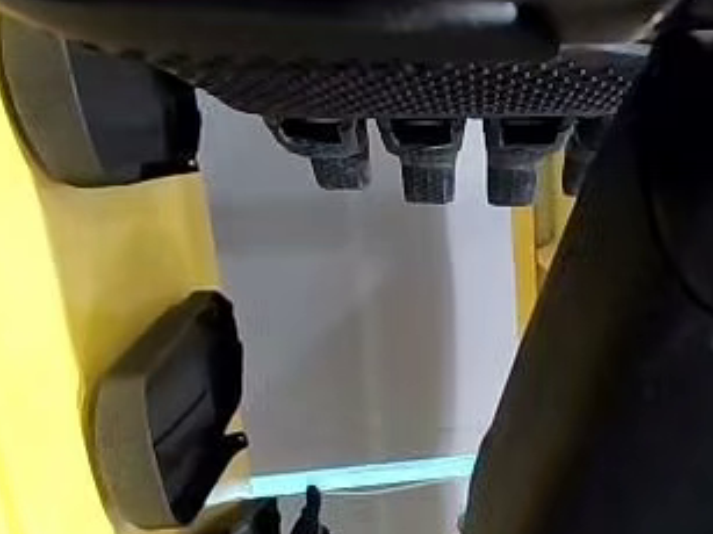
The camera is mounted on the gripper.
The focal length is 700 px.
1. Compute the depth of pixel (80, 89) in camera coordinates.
about 46.3 centimetres
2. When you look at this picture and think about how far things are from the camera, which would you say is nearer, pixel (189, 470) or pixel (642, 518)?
pixel (642, 518)
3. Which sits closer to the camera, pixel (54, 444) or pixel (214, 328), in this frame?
pixel (54, 444)
